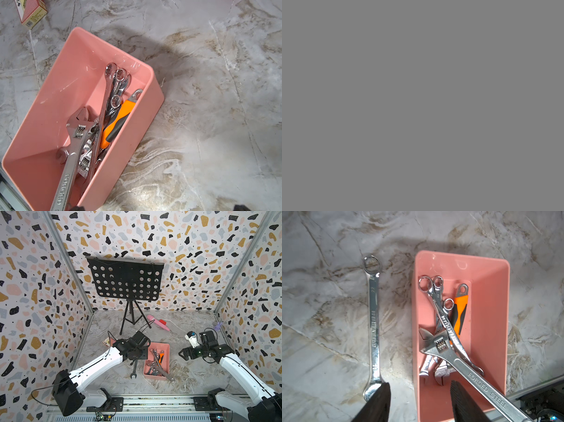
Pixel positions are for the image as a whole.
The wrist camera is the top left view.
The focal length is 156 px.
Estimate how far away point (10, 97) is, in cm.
39.0
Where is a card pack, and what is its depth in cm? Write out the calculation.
Position in the image: (31, 7)
Opposite edges: (17, 11), (45, 2)
Span in pixels = √((45 − 17)² + (11 − 2)²) = 29 px
Real span ≈ 7.5 cm
Depth = focal length × real span ÷ span in pixels = 156 × 7.5 ÷ 29 = 40.3 cm
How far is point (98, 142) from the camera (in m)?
0.256
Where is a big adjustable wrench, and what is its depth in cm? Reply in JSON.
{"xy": [68, 165], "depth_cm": 23.7}
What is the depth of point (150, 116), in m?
0.240
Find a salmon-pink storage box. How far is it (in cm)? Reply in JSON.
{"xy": [55, 102], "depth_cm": 26.0}
